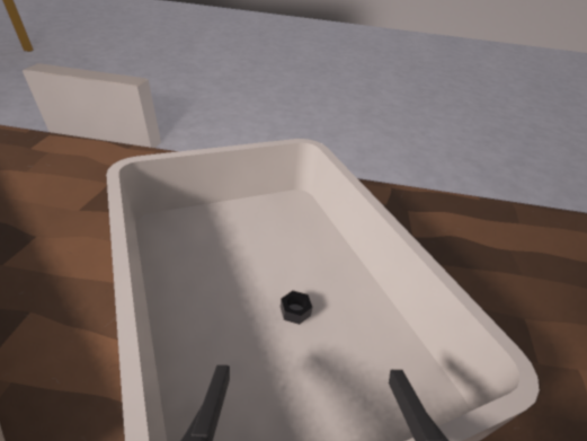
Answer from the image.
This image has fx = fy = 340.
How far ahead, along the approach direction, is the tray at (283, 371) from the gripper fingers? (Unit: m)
0.032 m
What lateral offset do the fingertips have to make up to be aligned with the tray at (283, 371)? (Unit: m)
0.011 m left
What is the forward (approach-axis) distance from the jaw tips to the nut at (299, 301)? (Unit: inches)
2.7 in
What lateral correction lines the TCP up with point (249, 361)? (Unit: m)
0.028 m left
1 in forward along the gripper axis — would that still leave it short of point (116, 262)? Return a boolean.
true
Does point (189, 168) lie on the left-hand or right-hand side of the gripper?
left
